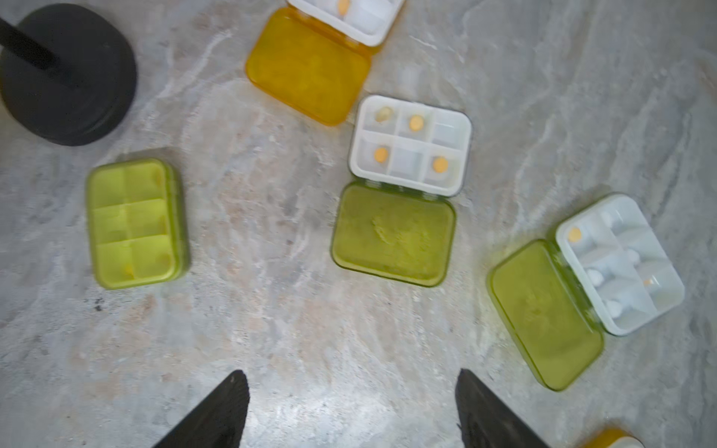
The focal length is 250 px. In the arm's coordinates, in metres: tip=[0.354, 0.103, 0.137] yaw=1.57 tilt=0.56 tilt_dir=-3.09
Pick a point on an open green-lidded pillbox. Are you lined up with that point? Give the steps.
Open green-lidded pillbox: at (393, 233)
Where the gripper would land: (353, 314)
Offset right in the image: about 0.035 m
Offset up in the image: about 0.066 m
Image right, in the arm's axes = (cos(yaw), sin(yaw)) = (cos(1.57), sin(1.57)) = (0.001, 1.000)
Image up, in the arm's axes = (-sin(yaw), cos(yaw)) = (-1.000, 0.001)
Move = offset right * image right + offset up * image up = 0.035 * (0.001, 1.000) + 0.066 * (-1.000, 0.001) = (-0.066, 0.035) m
New position = tip + move = (0.354, 0.103) + (-0.066, 0.035) = (0.288, 0.138) m
Distance to move = sqrt((-0.066)^2 + 0.035^2) = 0.075 m
Lined up (within 0.02 m)? 0.075 >= 0.02, so no
